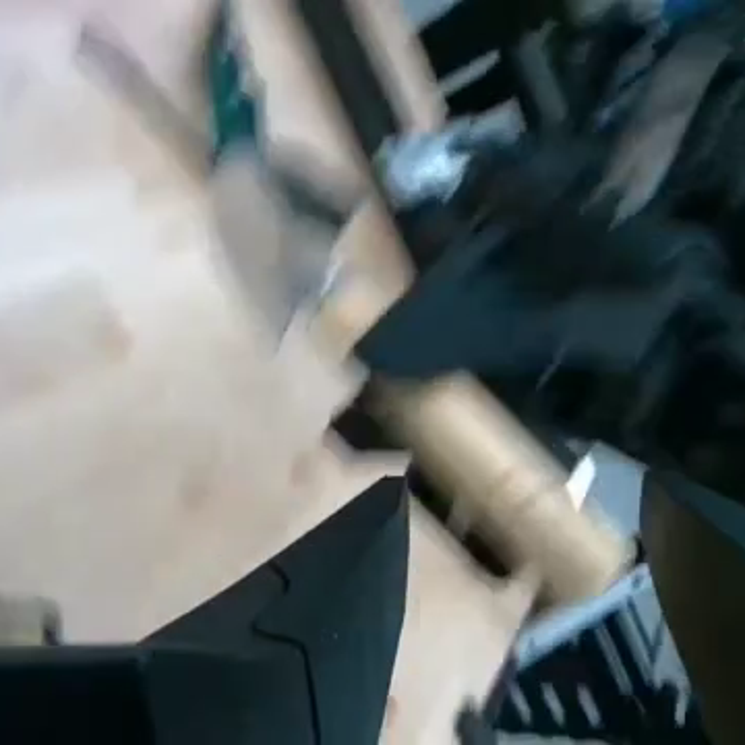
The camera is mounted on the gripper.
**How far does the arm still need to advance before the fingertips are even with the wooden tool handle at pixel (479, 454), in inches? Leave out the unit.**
1.4

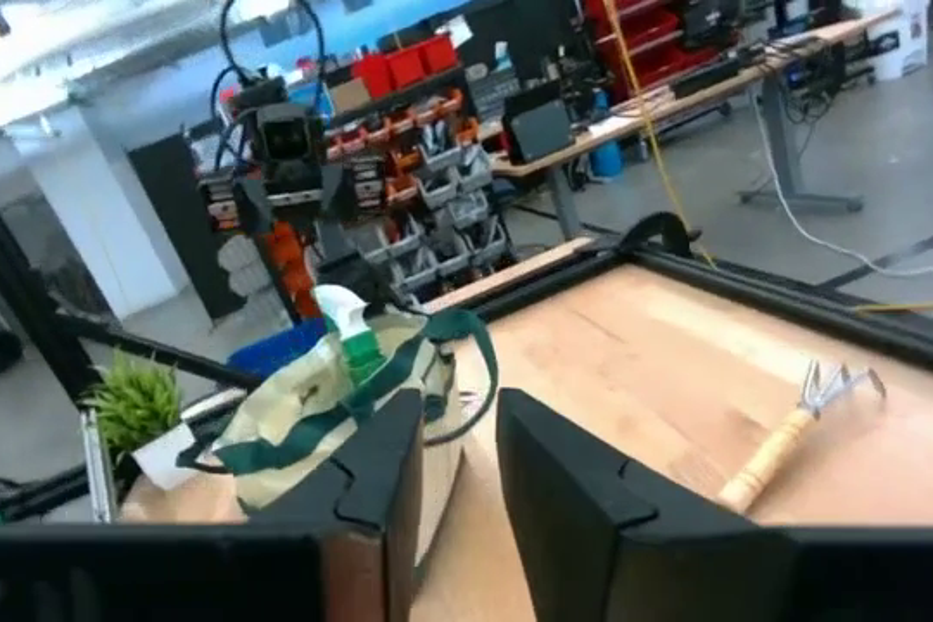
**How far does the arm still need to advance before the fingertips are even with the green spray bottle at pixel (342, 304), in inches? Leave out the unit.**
13.4

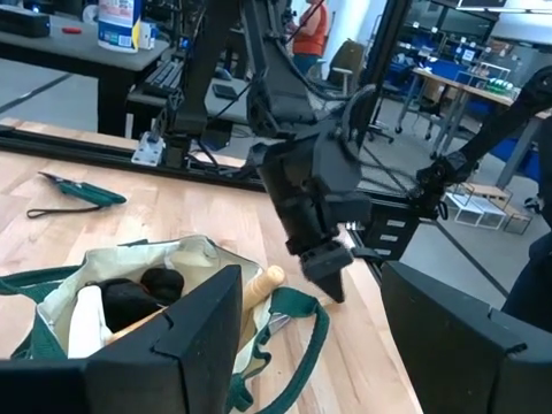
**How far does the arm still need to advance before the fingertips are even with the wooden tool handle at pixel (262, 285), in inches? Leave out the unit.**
6.5

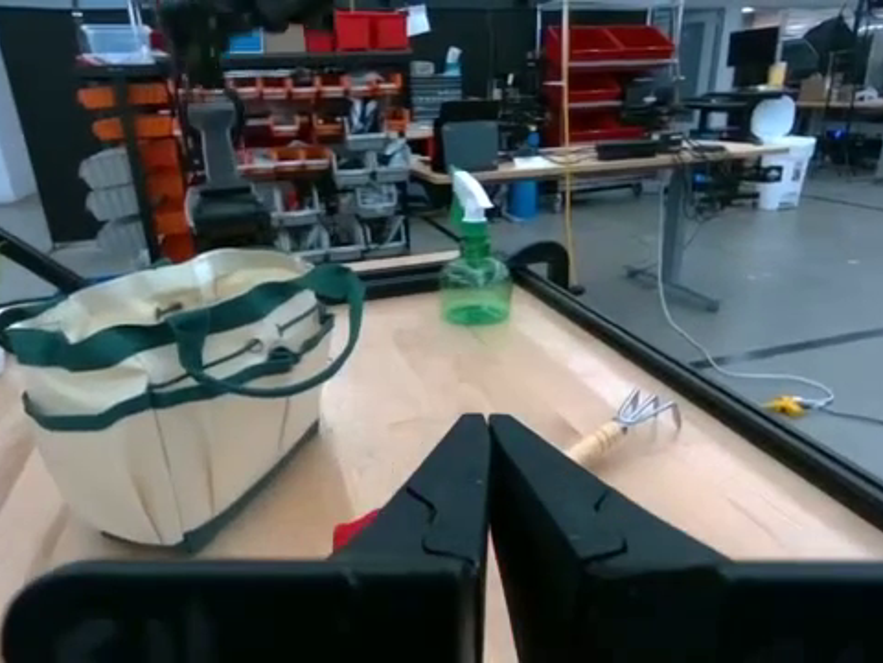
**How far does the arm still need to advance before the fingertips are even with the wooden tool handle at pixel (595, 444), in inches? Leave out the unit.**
10.8

